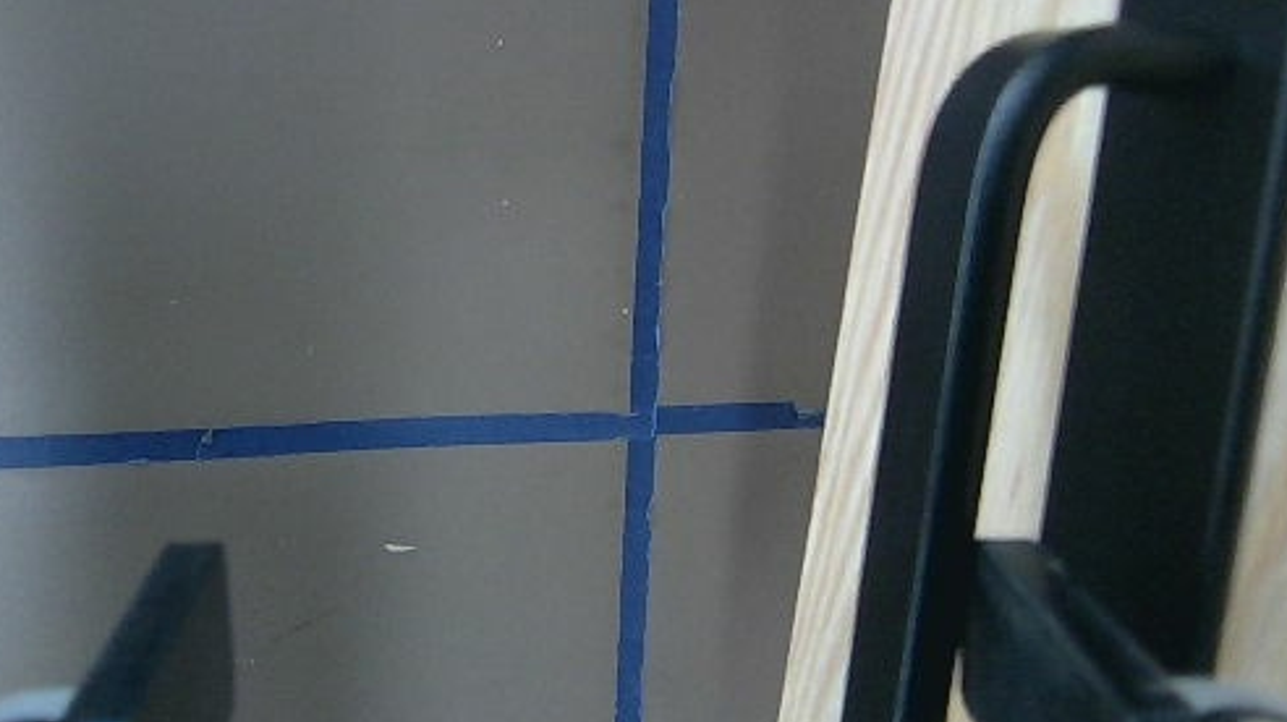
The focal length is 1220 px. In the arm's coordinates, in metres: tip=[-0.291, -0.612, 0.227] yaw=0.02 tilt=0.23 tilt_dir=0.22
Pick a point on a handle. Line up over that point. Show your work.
Handle: at (929, 443)
Going straight down, the gripper lands at: (393, 292)
Error right in the image ≈ 0.032 m
Error up in the image ≈ 0.023 m, after correcting for the viewing angle (in raw pixels, the point is below the landing spot)
Image right, in the arm's axes = (cos(yaw), sin(yaw)) = (cos(0.02), sin(0.02)) = (1.000, 0.020)
Image up, in the arm's axes = (-sin(yaw), cos(yaw)) = (-0.020, 1.000)
Move = error right · image right + error up · image up = 0.032 · (1.000, 0.020) + 0.023 · (-0.020, 1.000) = (0.032, 0.024) m
New position = tip + move = (-0.291, -0.612) + (0.032, 0.024) = (-0.259, -0.588) m
Distance to move = √(0.032² + 0.024²) = 0.040 m
Lined up before the move (within 0.02 m)? 0.040 ≥ 0.02, so no
